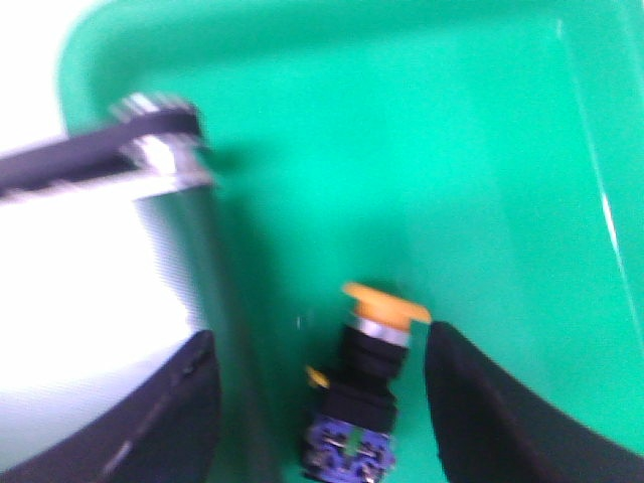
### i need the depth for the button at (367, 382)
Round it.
Around 0.20 m

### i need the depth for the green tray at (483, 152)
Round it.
Around 0.25 m

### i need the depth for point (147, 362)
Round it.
Around 0.16 m

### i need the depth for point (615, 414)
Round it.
Around 0.25 m

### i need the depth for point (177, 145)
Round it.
Around 0.16 m

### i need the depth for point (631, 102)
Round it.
Around 0.25 m

